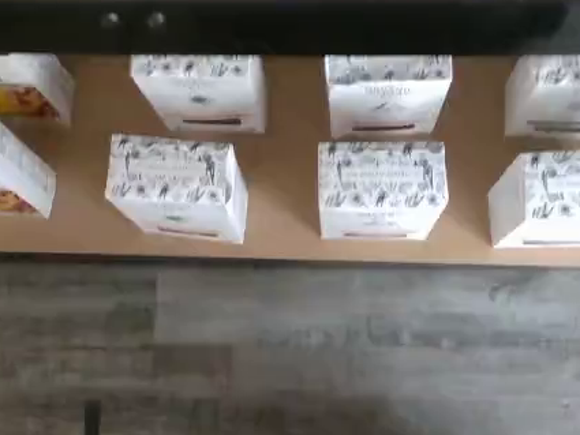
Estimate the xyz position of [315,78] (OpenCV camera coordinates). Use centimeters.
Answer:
(3.2, -17.2, 101.6)

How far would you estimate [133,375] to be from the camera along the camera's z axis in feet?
3.319

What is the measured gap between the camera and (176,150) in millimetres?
806

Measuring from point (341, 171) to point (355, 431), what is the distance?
1.159 feet

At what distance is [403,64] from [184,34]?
484mm

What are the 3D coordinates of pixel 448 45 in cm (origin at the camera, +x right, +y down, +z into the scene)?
(7.2, -7.8, 37.7)

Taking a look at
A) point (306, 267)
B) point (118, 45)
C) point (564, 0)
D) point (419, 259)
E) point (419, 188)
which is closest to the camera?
point (564, 0)

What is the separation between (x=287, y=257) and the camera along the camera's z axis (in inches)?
38.22

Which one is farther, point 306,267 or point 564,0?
point 306,267

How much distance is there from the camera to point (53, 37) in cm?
37.9

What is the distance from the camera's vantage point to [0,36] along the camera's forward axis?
0.379 meters

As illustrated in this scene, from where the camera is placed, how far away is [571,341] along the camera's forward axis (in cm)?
99.4

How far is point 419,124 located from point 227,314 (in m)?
0.330

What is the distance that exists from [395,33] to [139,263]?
2.396 ft

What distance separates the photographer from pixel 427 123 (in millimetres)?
940

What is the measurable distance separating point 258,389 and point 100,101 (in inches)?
16.00

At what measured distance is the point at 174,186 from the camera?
0.800 meters

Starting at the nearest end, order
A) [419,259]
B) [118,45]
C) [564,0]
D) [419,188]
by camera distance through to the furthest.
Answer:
[564,0], [118,45], [419,188], [419,259]

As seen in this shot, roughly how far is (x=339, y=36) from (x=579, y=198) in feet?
1.572

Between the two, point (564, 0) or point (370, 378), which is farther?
point (370, 378)

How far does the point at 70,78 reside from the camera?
1010 mm

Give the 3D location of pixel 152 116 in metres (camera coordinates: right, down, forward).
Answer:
(-0.171, -0.125, 1.014)

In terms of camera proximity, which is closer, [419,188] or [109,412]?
[419,188]
